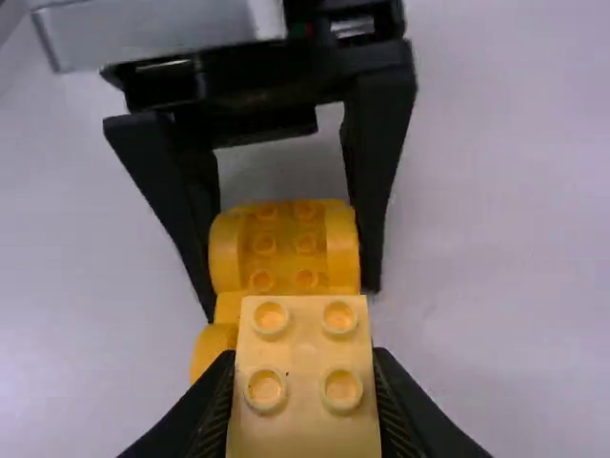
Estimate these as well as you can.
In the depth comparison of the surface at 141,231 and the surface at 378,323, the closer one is the surface at 378,323.
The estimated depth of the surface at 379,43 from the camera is 117 mm.
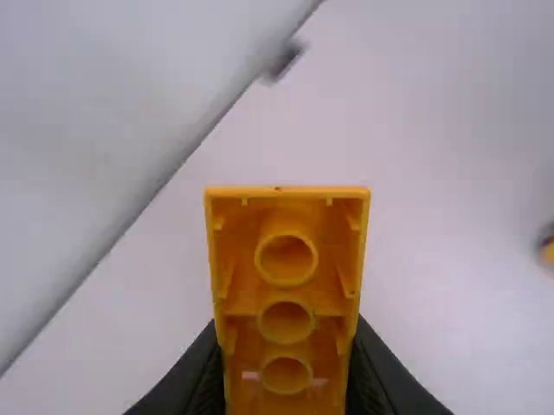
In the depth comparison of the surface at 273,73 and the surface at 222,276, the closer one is the surface at 222,276.
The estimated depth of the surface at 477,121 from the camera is 355 mm.
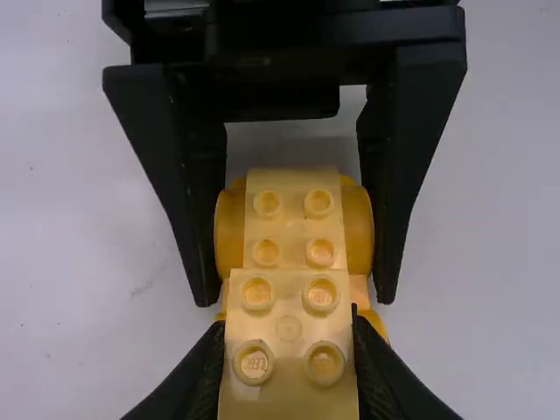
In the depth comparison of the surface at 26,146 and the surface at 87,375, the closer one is the surface at 87,375.
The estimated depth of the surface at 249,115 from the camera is 137 mm.
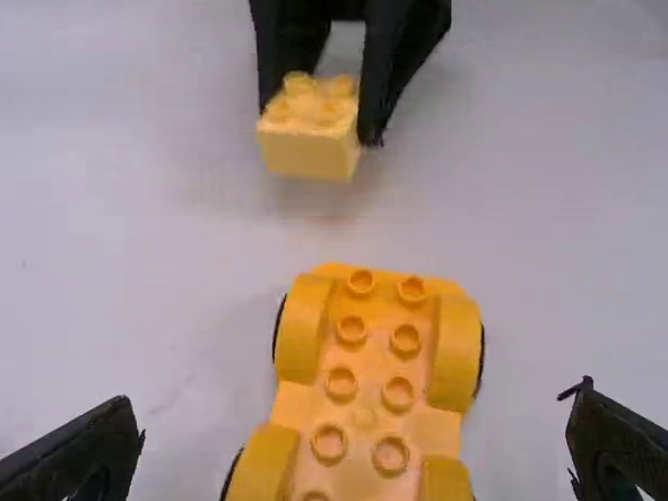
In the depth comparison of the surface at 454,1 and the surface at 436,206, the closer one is the surface at 436,206.
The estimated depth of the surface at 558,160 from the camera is 203 mm.
